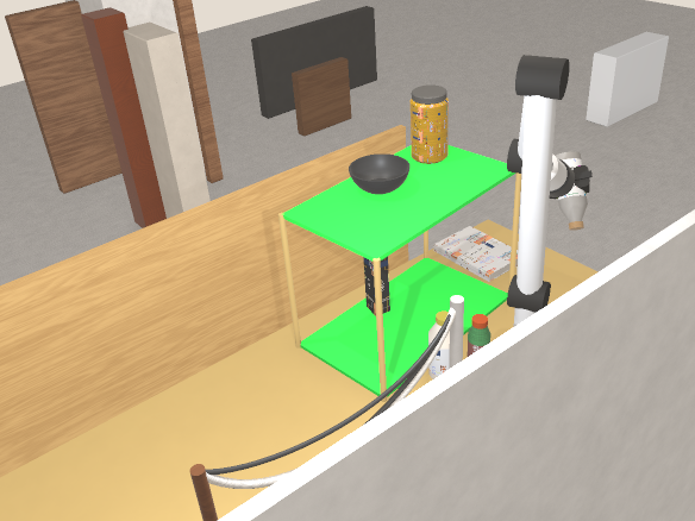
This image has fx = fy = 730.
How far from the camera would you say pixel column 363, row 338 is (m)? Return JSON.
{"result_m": 1.55}
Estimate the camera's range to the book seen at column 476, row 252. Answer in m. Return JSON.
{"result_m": 1.77}
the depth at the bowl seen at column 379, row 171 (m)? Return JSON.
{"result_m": 1.46}
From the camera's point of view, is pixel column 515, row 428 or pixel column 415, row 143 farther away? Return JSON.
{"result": "pixel column 415, row 143"}
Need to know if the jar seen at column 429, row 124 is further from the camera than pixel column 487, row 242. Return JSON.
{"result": false}
